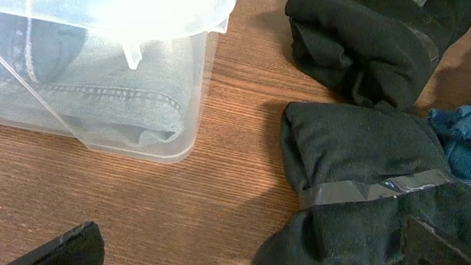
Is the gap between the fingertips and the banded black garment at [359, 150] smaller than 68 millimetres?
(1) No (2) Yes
1
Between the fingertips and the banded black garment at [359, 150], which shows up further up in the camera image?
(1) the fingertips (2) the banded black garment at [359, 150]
2
